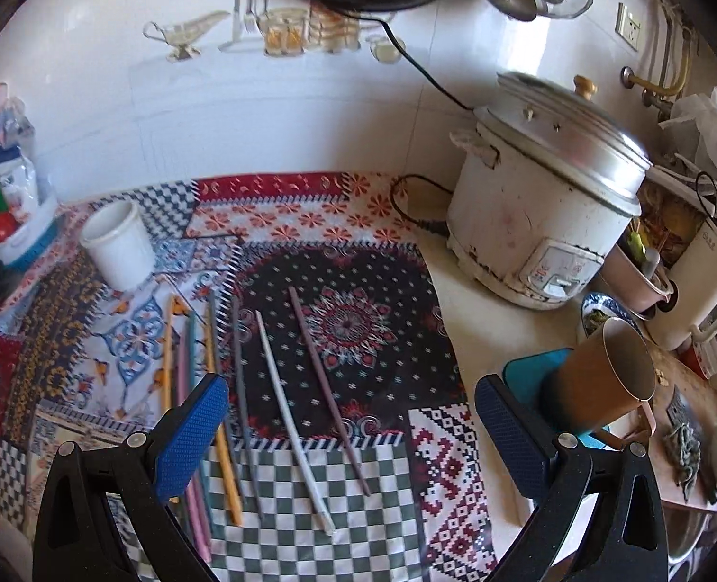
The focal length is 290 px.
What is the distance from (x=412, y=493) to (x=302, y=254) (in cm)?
30.8

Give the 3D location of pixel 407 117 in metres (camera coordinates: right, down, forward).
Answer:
(0.077, -0.264, 0.386)

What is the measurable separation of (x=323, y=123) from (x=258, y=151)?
0.109 m

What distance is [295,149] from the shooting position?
0.408 meters

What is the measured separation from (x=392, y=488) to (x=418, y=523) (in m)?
0.042

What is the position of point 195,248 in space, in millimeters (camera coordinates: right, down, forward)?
(-229, -61, 366)

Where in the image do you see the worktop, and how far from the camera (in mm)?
(476,315), 348 mm

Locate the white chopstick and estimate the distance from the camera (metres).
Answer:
[285, 409], 0.245 metres

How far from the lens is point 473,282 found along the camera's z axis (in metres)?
0.386

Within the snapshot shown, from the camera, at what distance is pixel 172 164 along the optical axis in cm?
38.1

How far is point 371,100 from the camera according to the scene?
14.19 inches

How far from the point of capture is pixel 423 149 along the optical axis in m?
0.428

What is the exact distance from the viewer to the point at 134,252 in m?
0.284

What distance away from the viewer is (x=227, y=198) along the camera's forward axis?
43.4 cm

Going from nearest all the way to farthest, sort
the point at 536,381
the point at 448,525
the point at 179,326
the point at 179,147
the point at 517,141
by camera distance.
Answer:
1. the point at 448,525
2. the point at 517,141
3. the point at 536,381
4. the point at 179,326
5. the point at 179,147

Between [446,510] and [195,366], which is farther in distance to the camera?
[195,366]

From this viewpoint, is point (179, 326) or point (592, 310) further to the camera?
point (592, 310)

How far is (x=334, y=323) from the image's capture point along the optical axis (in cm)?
31.7

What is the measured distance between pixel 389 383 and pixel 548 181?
0.259 metres
